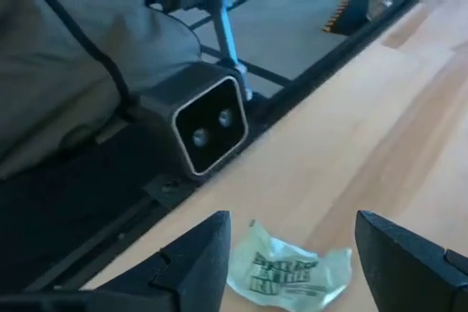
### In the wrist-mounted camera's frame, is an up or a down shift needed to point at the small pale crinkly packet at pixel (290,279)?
down

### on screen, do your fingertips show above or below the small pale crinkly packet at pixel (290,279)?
above

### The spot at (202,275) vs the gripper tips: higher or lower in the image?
lower

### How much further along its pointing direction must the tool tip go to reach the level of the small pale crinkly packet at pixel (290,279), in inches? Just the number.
0.6

